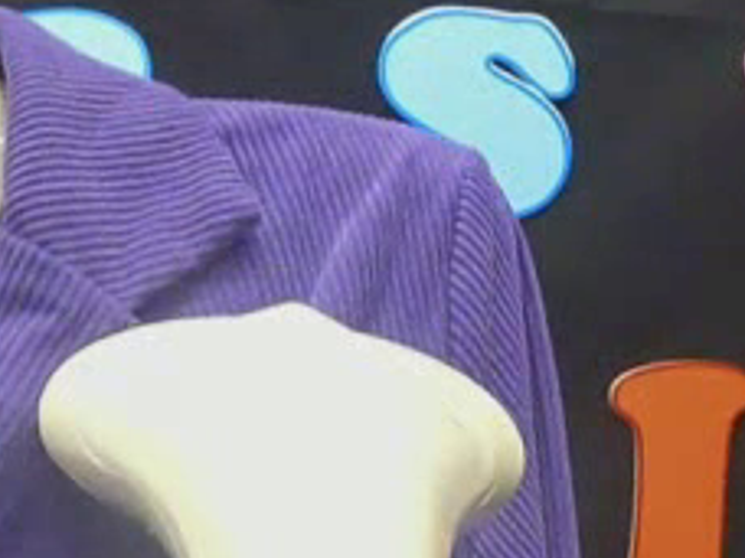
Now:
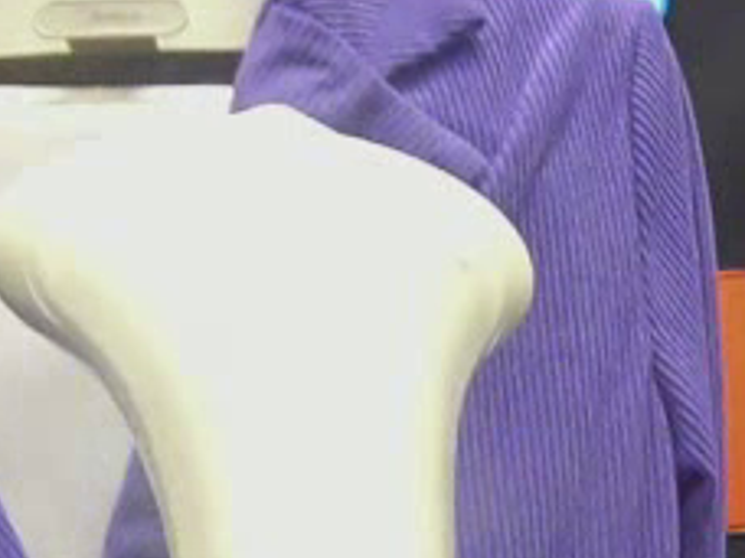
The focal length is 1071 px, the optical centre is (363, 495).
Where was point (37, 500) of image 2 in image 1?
out of view
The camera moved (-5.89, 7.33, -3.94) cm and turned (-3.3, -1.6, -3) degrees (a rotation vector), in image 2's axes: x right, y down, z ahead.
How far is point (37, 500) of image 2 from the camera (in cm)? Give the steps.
In image 1: out of view, so can't triangulate
Estimated depth ≈ 31.1 cm
